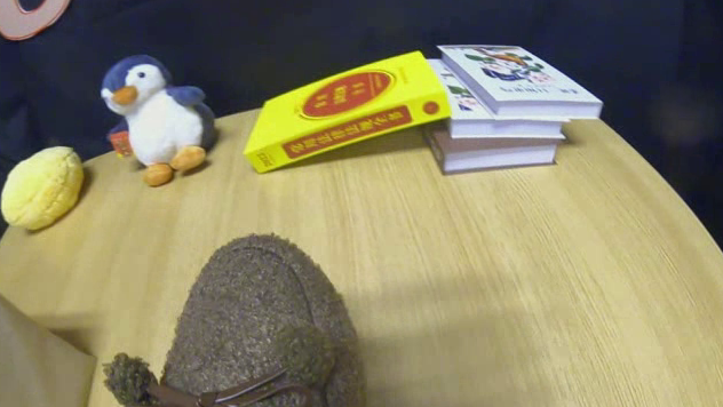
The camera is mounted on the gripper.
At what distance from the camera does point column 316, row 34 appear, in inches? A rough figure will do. 24 inches
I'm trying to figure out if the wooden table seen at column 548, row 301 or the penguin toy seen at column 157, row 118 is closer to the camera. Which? the wooden table
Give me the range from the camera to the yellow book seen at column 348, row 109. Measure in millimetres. 448 millimetres
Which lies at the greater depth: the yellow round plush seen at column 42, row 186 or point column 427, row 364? the yellow round plush seen at column 42, row 186
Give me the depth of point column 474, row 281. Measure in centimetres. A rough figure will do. 32 centimetres
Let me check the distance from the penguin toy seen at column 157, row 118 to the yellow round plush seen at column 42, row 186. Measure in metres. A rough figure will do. 0.24 metres
